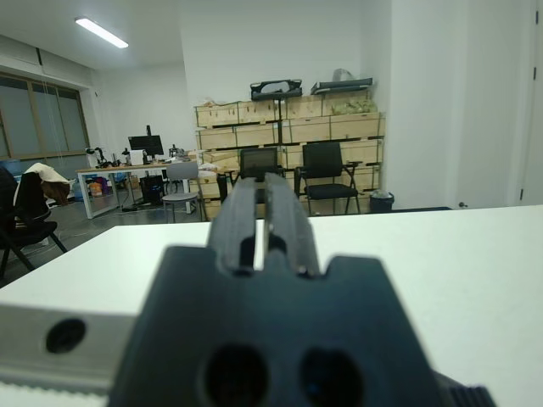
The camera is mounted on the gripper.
Operator: Tell me the distance from the camera to the point at (427, 176). Answer in feet.
Robot: 7
Operator: Which would the camera see as farther away: the point at (427, 103) or the point at (95, 170)?
Robot: point at (95, 170)
Operator: Tell me the distance from the viewpoint to the point at (438, 88). Answer in feet.
Robot: 7
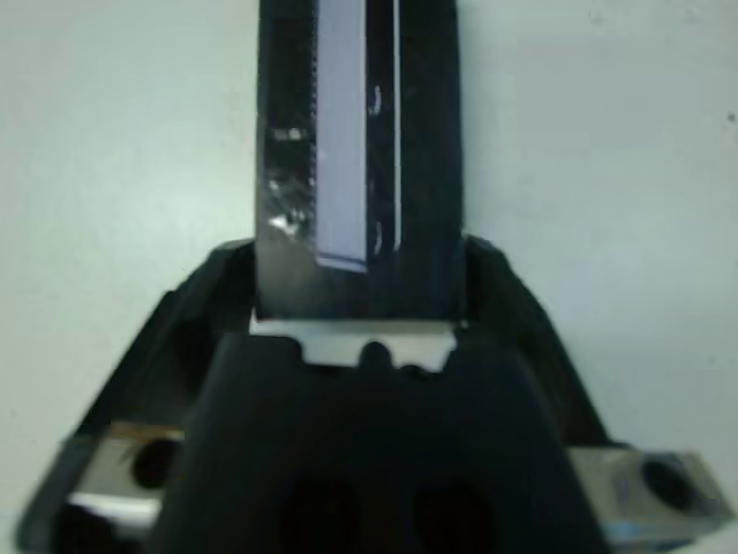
Operator: Which would the camera see as farther away: the point at (442, 453) or the point at (76, 232)?
Robot: point at (76, 232)
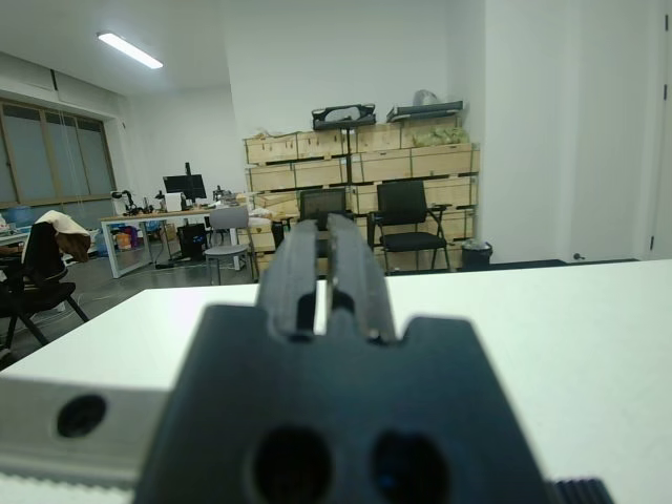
Operator: Which would the camera see as farther away: the point at (96, 153) or the point at (657, 118)?
Robot: point at (96, 153)
